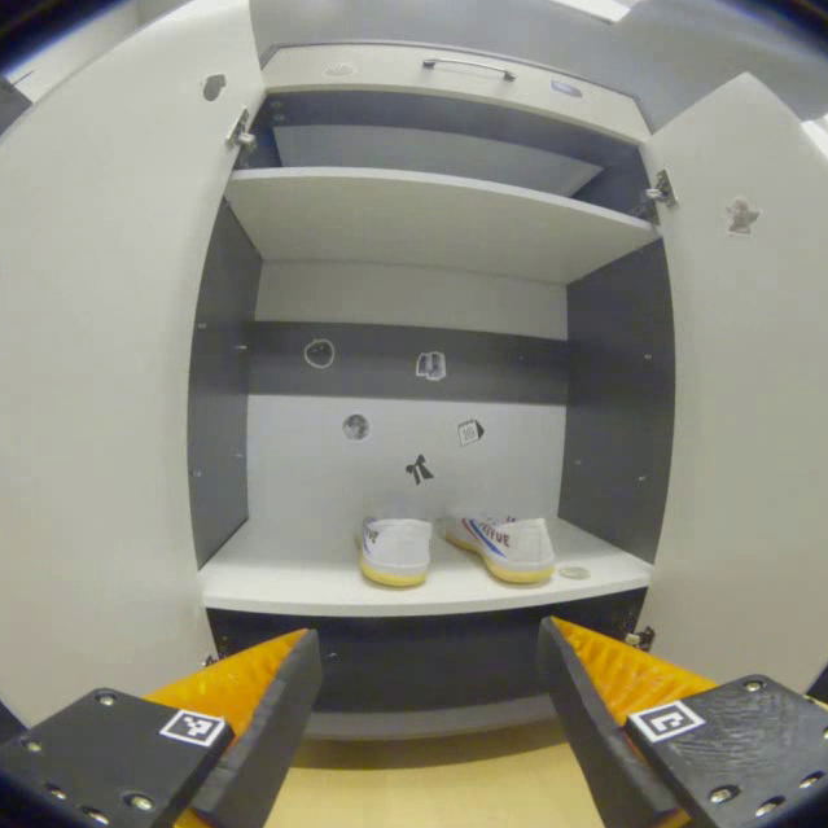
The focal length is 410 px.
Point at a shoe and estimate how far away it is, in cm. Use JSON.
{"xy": [393, 537], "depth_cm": 40.9}
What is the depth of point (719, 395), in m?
0.348
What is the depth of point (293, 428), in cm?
61.0
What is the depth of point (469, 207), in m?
0.420
